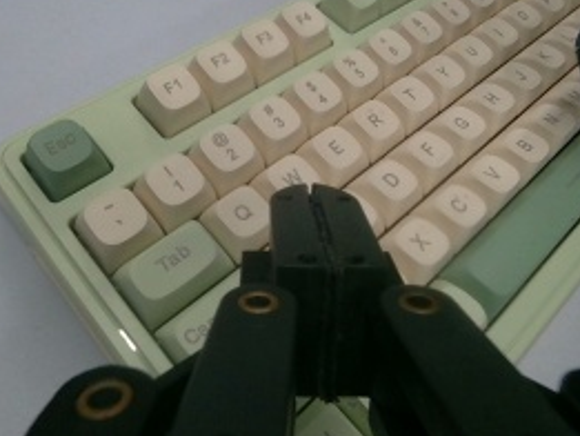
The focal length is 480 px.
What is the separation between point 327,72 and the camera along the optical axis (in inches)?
6.51

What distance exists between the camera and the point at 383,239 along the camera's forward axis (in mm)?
140

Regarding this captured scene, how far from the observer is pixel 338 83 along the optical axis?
0.164 metres

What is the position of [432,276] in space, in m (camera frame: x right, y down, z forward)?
(0.039, 0.016, 0.138)

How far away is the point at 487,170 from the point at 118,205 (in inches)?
4.43

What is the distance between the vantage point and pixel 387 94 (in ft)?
0.545

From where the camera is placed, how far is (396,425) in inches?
2.71

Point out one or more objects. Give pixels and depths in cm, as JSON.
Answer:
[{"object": "keyboard", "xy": [407, 132], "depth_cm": 16.5}]

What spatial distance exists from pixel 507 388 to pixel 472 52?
158 millimetres

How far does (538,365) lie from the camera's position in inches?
6.12

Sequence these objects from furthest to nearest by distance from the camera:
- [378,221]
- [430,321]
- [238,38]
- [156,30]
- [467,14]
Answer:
[156,30] > [467,14] > [238,38] > [378,221] > [430,321]

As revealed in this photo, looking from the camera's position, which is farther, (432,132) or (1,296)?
(432,132)

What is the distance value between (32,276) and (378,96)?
128 mm

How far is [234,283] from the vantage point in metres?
0.125

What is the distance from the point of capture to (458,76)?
17.6 cm

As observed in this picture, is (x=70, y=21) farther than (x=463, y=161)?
Yes

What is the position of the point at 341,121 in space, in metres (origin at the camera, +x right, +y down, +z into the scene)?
(0.017, -0.032, 0.160)

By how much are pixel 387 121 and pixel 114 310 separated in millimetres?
102
